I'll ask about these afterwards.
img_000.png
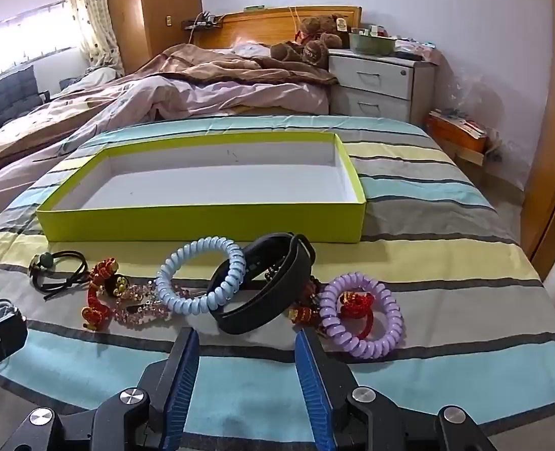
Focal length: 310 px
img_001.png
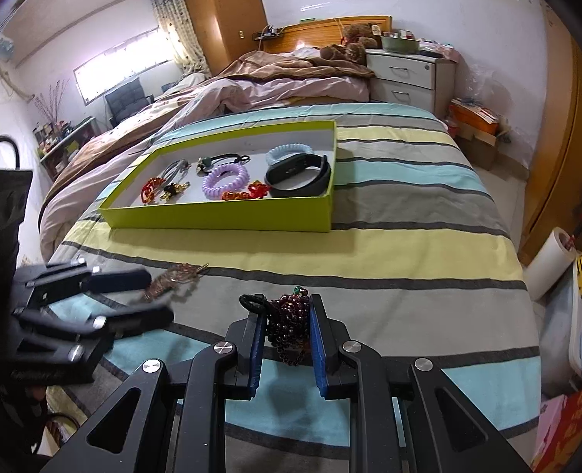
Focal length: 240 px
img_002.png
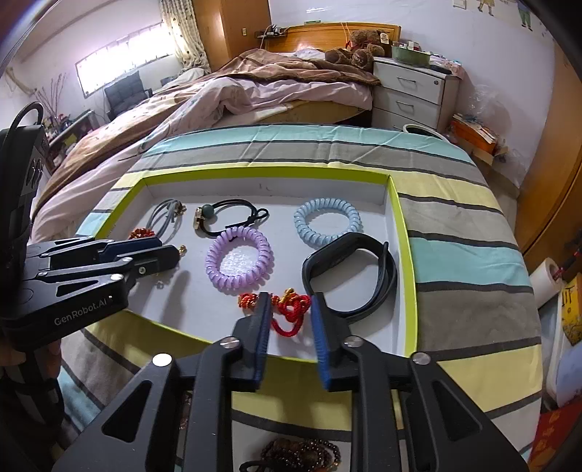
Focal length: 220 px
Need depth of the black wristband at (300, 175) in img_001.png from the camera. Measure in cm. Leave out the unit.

23.5

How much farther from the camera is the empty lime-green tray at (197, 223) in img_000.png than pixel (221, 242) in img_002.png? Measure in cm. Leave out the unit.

4.3

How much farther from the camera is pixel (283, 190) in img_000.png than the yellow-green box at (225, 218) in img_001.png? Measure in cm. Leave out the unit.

10.4

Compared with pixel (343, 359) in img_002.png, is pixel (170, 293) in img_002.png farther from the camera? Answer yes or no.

yes

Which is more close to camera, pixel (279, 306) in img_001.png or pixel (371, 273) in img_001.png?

pixel (279, 306) in img_001.png

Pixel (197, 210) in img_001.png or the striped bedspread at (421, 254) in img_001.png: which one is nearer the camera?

striped bedspread at (421, 254) in img_001.png

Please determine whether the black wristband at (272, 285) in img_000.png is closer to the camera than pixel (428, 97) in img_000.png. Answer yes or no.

yes

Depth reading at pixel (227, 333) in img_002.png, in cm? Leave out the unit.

13.6

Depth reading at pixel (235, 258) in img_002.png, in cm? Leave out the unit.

17.3

